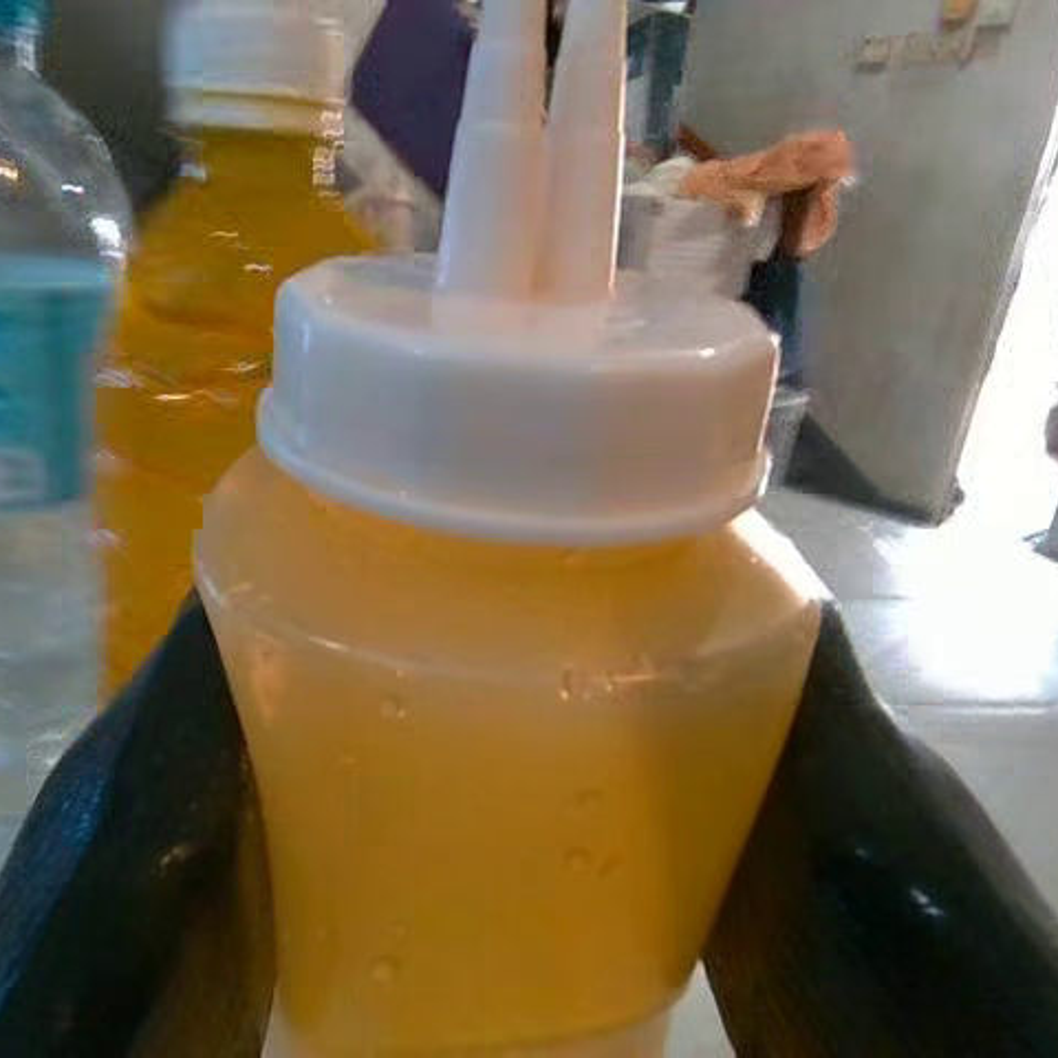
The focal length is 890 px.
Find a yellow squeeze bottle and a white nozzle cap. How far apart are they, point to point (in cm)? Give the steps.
Yellow squeeze bottle: at (426, 666), depth ≈ 5.7 cm
White nozzle cap: at (519, 424), depth ≈ 5.6 cm
Gap across the image ≈ 1.6 cm
Depth gap = 5.7 - 5.6 = 0.1 cm
Straight-line distance = sqrt(gap across the image^2 + depth gap^2) = sqrt(1.6^2 + 0.1^2) = 1.6 cm
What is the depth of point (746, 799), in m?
0.06
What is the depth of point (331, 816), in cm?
6.2
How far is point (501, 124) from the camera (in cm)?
6.0
